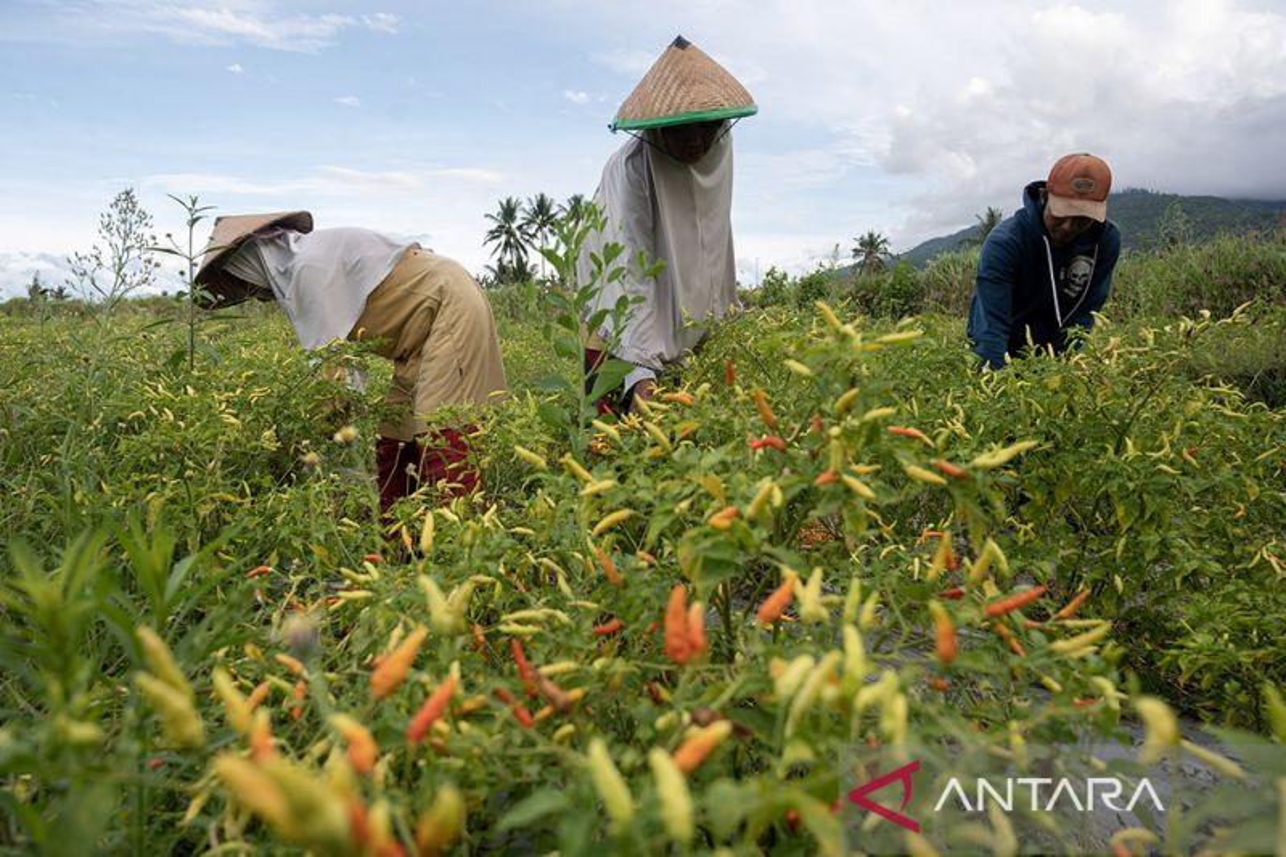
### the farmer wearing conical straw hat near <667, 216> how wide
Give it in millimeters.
428 millimeters

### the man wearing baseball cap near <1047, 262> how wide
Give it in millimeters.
443 millimeters

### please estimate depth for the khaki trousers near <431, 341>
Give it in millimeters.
3642 millimeters

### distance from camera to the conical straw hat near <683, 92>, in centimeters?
311.9 centimeters

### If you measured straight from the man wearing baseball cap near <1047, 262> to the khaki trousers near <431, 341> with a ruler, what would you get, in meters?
2.082 meters

